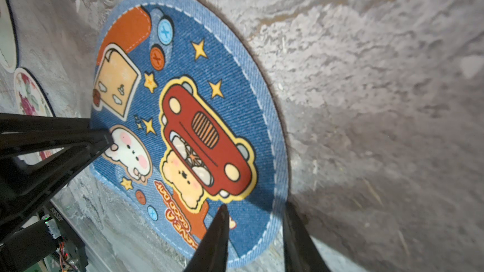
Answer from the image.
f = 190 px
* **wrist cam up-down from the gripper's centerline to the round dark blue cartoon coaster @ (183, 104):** 4.0 centimeters up
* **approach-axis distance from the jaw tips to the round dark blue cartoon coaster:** 3.8 centimeters
